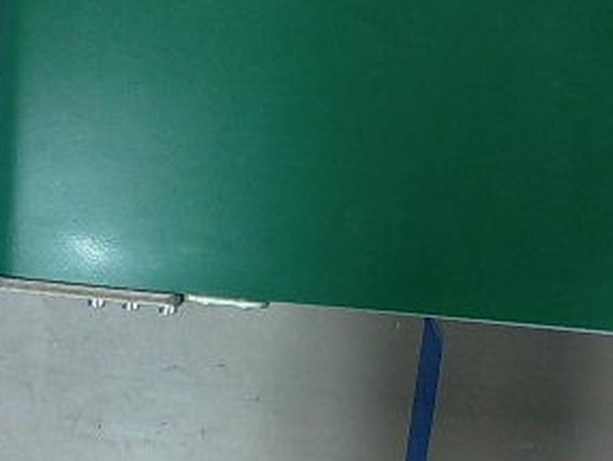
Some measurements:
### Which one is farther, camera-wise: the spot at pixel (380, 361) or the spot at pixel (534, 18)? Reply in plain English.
The spot at pixel (380, 361) is further.

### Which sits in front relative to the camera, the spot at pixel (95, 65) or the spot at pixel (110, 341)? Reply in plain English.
I'd say the spot at pixel (95, 65).

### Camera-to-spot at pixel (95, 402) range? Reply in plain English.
Depth: 0.463 metres.

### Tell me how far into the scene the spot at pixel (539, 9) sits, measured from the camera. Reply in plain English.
About 0.380 metres.

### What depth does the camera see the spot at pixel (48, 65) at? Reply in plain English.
It's roughly 0.384 metres from the lens.

